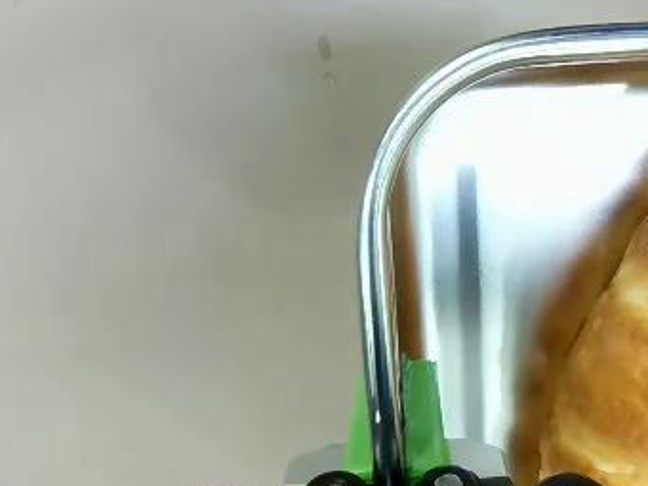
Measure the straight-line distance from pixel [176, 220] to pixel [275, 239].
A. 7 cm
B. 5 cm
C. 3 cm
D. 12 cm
B
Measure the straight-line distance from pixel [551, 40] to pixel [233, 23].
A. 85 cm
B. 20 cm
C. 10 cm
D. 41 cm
B
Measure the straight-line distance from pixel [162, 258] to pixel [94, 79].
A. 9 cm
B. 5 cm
A
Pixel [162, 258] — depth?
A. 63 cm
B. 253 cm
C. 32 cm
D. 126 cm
C
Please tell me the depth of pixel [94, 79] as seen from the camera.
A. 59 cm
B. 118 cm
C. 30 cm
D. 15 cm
C
